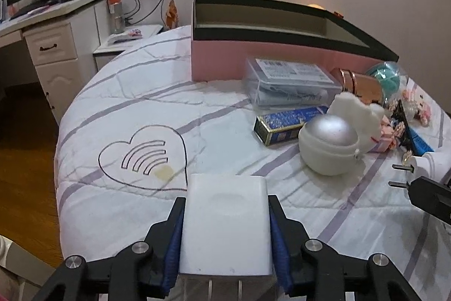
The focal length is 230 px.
I'm wondering how far the round bed at pixel 162,107 is from the small blue carton at pixel 286,124. In cm, please. Roughly is fine. Tell me briefly.
They're about 11 centimetres apart.
Which is farther away in this picture, the flat white charger at pixel 226,230 or the large pink box at pixel 220,61? Tell me briefly.
That would be the large pink box.
Quick check: width of the flat white charger at pixel 226,230? In cm, please. Roughly is fine. Tell me briefly.
I'd say 4 centimetres.
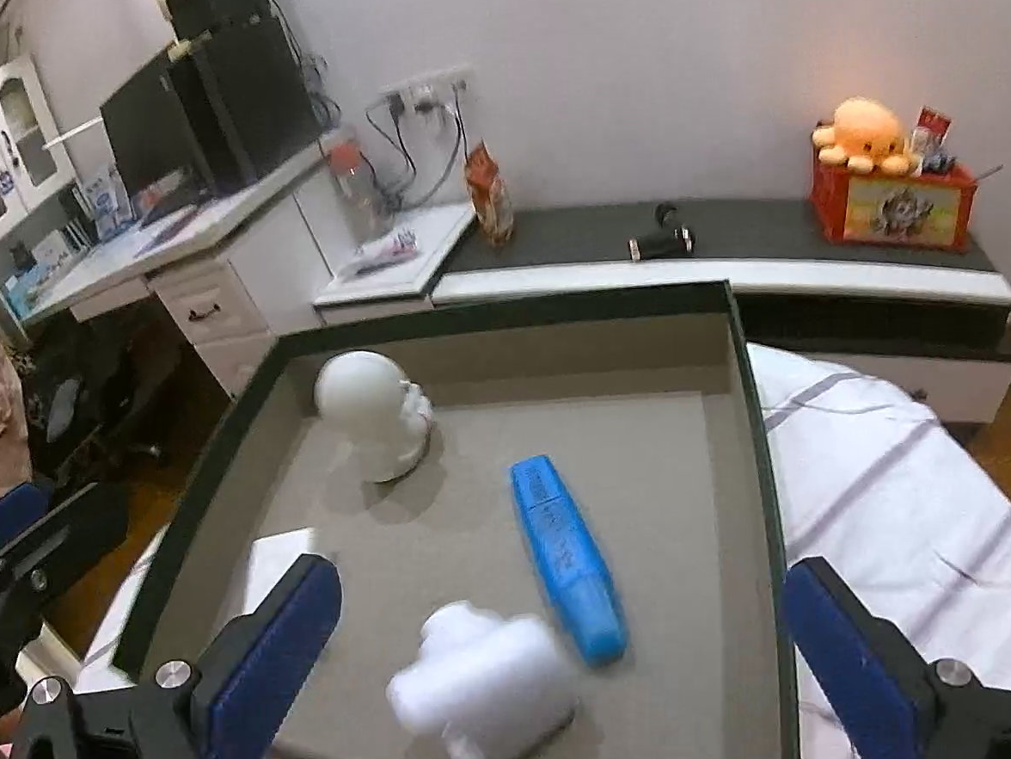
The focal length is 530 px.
I'm wondering how far the round bench at pixel 912,494 is from the blue marker at pixel 568,561. In cm, please. Roughly is fine. Tell me briefly.
They're about 16 centimetres apart.
Which is farther away in this picture, the white round-headed figurine at pixel 375,415 or the blue marker at pixel 568,561? Tell me briefly.
That would be the white round-headed figurine.
Quick check: width of the blue marker at pixel 568,561? In cm, please. Roughly is fine. Tell me briefly.
I'd say 3 centimetres.
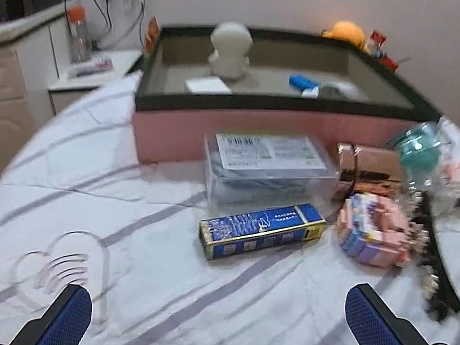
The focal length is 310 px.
I'm wondering how far the blue box at pixel 262,229 is from the pink block toy at pixel 373,230. In cm, please. Roughly is fine. Tell me briefly.
They're about 7 centimetres apart.
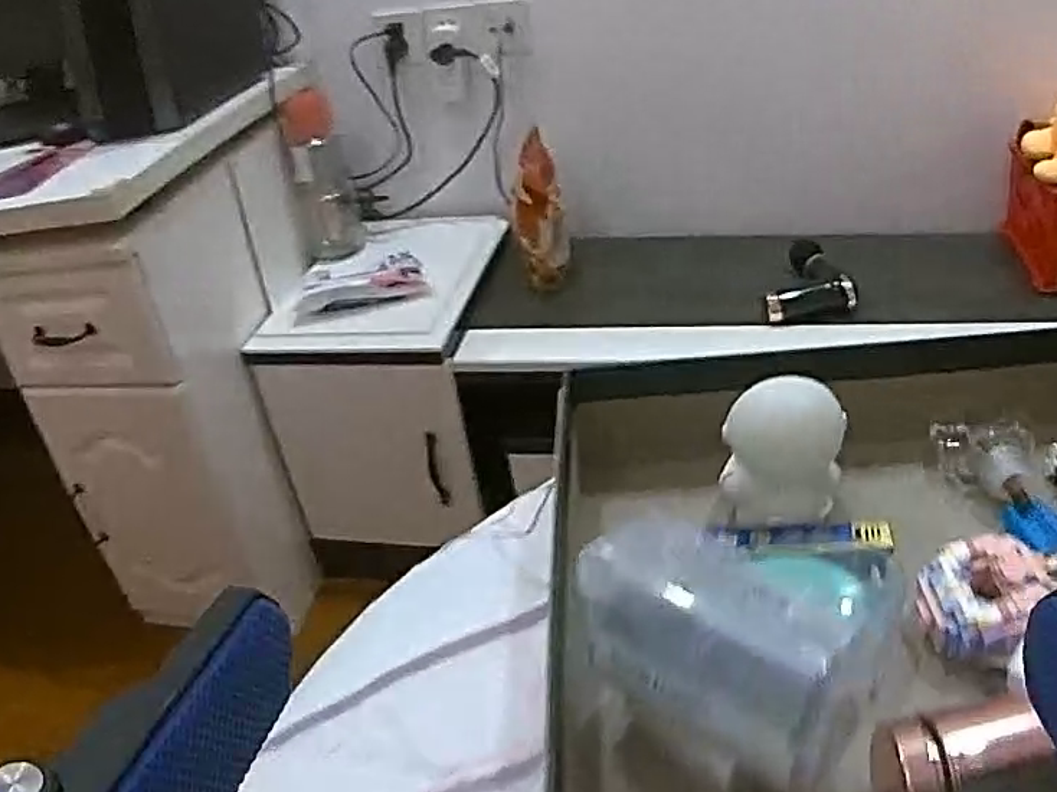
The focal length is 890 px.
I'm wondering how far the rose-gold cylinder at pixel 966,748 is from the low dark cabinet at pixel 889,284. In cm, please. Roughly is fine. Tell me briefly.
They're about 104 centimetres apart.
